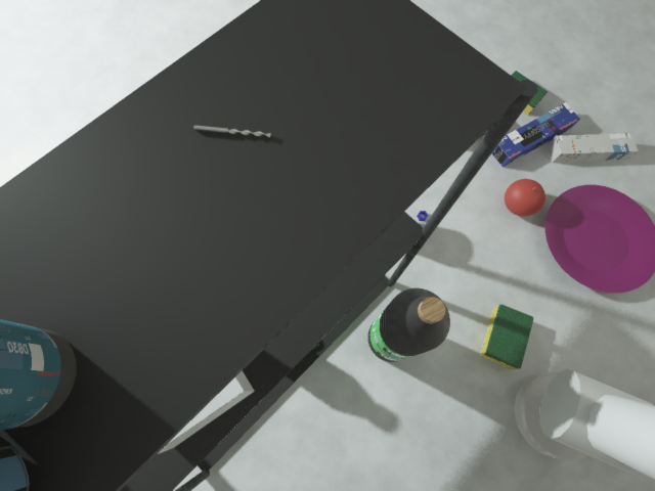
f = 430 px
How far away does the plate at [602, 238] sit from the point where this was shot? Give it in cm. Format: JSON
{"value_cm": 88.8}

Quick sanity check: the sponge at [507, 337] more than 140 centimetres out from the camera? Format: JSON
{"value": false}

Which one is more in the foreground, the spot at pixel [263, 292] or the spot at pixel [527, 188]? Format: JSON
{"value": "spot at pixel [263, 292]"}

distance from camera to the spot at pixel [345, 37]? Give it in cm. Format: JSON
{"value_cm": 31.0}

Distance from camera: which is greater, the box at [592, 147] or the spot at pixel [511, 332]? Format: JSON
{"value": "box at [592, 147]"}

Depth comparison between the spot at pixel [259, 212] and the spot at pixel [172, 7]: which is farther? Format: JSON
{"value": "spot at pixel [172, 7]"}

Need depth of the spot at pixel [562, 218] from the camera. Give it in cm. Format: JSON
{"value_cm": 89.5}

